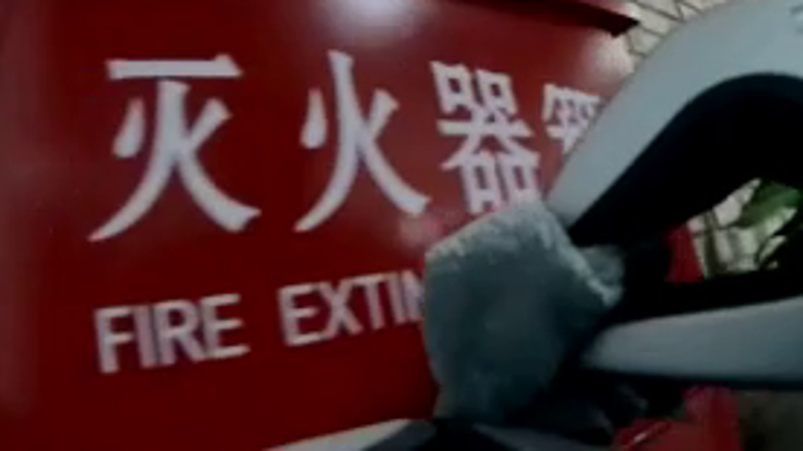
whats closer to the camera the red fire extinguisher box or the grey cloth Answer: grey cloth
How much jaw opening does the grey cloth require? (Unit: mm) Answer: 41
